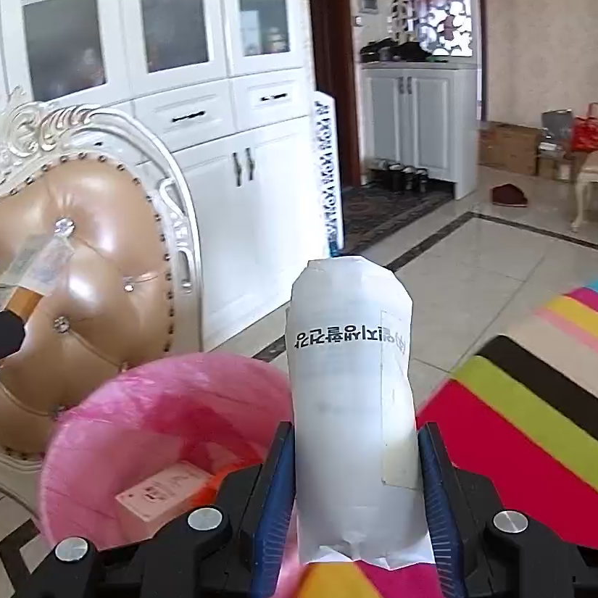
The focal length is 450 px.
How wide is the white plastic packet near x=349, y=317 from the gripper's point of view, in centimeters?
3.2 centimeters

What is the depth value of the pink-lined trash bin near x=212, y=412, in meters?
0.412 meters

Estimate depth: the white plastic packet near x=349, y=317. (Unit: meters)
0.125 meters

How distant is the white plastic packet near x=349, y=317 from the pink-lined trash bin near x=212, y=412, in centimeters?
33.0 centimeters

